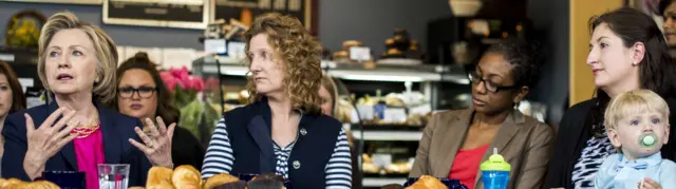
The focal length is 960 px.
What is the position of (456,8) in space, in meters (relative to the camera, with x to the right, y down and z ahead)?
(1.12, -0.81, 9.02)

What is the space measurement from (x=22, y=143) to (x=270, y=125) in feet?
2.61

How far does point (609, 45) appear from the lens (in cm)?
319

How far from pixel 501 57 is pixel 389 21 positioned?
19.4 feet

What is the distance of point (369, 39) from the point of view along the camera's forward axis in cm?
966

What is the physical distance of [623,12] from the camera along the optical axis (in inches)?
128

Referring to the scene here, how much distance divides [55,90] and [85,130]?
0.16m

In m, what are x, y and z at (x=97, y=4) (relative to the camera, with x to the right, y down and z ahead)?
(-2.26, -0.85, 9.02)

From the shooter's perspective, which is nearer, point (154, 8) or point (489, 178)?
point (489, 178)

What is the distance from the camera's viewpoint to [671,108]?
3197 millimetres

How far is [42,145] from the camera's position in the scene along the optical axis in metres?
2.70

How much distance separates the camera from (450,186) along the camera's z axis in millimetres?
2760

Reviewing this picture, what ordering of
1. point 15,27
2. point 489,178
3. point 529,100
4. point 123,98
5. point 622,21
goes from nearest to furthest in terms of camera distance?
point 489,178 < point 622,21 < point 123,98 < point 15,27 < point 529,100

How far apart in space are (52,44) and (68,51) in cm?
5

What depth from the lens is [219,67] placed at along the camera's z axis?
5.94m

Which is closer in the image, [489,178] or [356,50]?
[489,178]

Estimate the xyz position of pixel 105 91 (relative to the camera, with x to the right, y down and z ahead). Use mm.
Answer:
(-767, -10, 3156)

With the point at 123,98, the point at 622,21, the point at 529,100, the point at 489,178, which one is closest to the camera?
the point at 489,178

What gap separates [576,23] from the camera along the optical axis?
4801mm

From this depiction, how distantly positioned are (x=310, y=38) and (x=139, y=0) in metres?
6.12

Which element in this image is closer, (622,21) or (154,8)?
(622,21)

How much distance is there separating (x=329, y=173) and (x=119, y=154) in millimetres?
691

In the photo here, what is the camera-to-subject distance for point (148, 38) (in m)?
9.15
